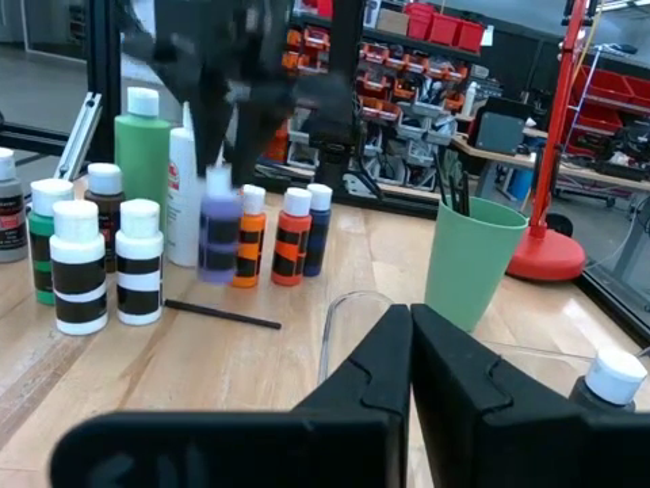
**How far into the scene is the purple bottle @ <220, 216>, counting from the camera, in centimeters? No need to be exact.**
Roughly 37 centimeters from the viewpoint.

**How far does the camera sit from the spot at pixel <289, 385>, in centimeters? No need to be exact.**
Approximately 33 centimeters.

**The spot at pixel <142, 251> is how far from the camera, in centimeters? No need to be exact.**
34 centimeters from the camera.

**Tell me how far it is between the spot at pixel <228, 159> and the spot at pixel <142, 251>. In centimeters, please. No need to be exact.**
I'd say 10 centimeters.

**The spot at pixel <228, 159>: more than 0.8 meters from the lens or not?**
no

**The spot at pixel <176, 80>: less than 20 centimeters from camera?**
no

